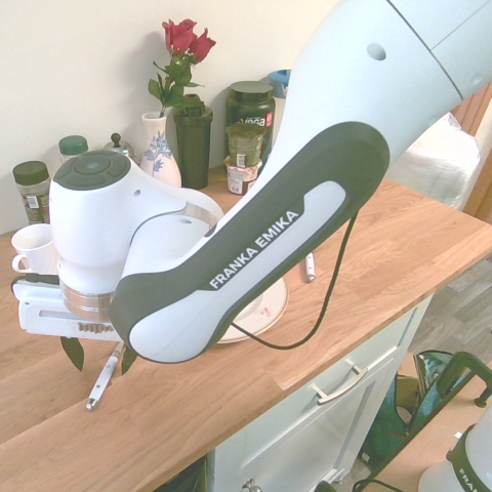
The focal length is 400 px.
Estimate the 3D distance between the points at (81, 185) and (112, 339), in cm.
24.3
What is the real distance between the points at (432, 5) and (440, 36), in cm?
1.7
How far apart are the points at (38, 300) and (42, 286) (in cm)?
1.7
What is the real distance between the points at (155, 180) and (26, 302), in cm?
22.4
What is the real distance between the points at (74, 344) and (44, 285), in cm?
11.0
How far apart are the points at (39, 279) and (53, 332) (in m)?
0.083
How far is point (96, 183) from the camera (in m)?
0.344
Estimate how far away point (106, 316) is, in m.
0.446
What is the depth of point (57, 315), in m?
0.490
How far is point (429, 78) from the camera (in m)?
0.240
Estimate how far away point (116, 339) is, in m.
0.514
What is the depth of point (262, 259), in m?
0.283
